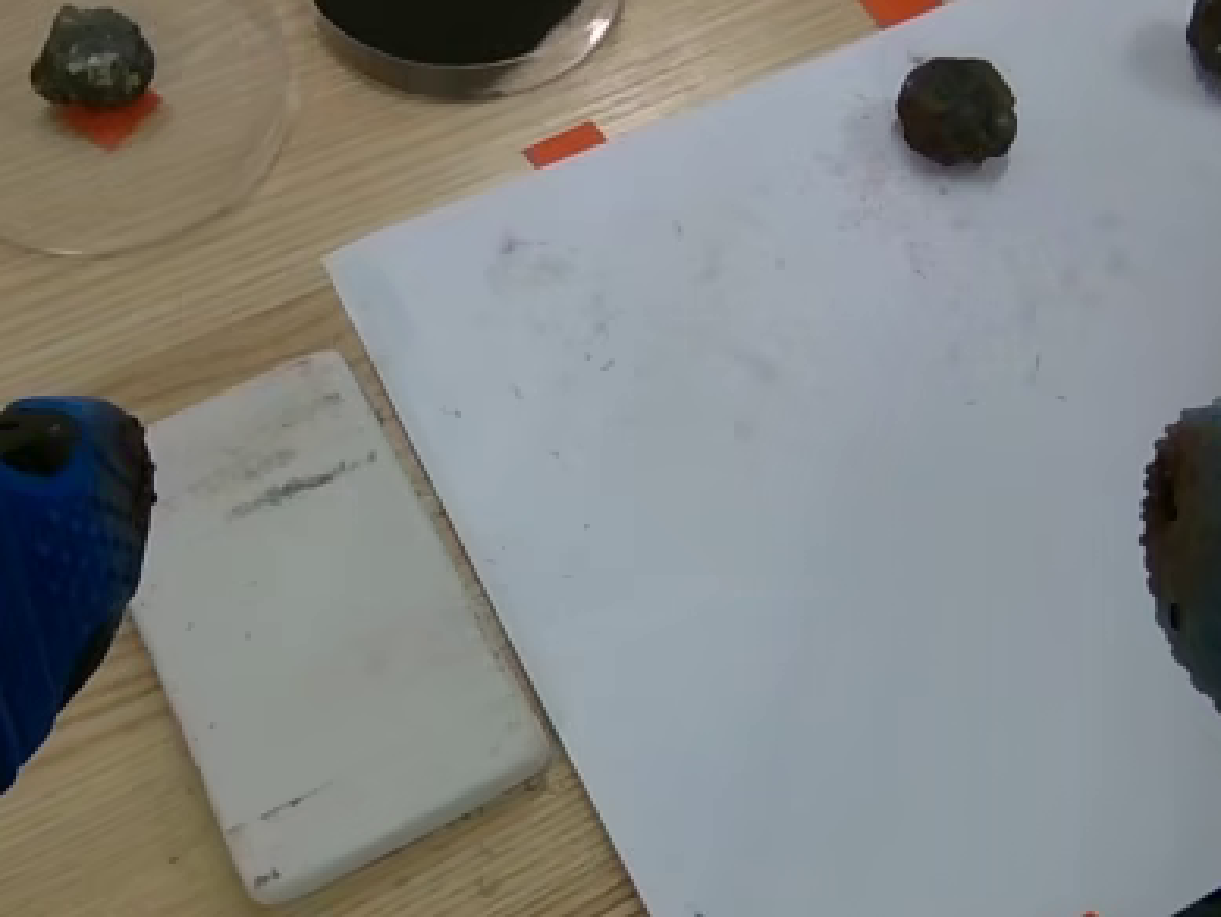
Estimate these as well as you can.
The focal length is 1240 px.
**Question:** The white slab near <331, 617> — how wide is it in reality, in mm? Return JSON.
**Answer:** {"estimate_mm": 64}

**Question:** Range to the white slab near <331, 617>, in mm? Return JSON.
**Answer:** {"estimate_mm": 251}

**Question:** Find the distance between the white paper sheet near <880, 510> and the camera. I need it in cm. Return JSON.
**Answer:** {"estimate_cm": 27.1}

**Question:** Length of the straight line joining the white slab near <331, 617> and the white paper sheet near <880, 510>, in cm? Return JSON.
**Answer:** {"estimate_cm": 12.1}

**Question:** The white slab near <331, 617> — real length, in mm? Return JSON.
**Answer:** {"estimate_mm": 104}

